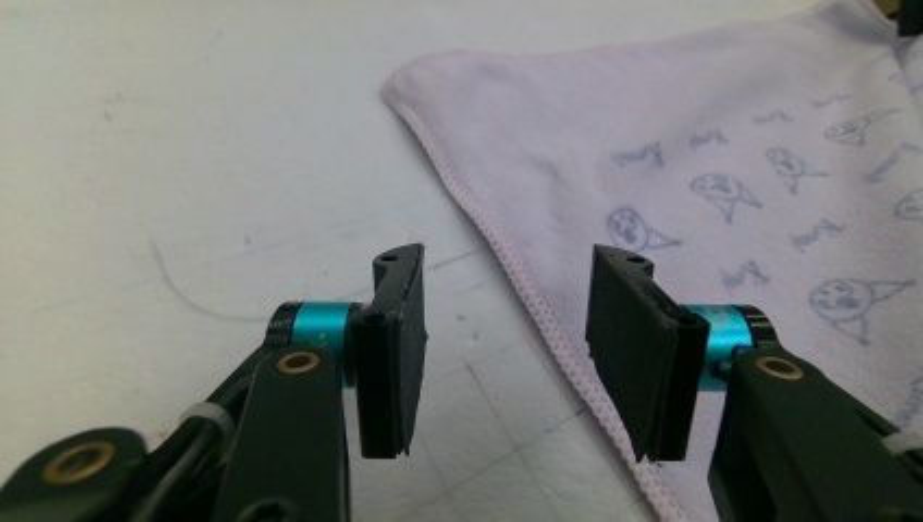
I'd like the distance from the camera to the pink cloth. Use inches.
~7.9 in
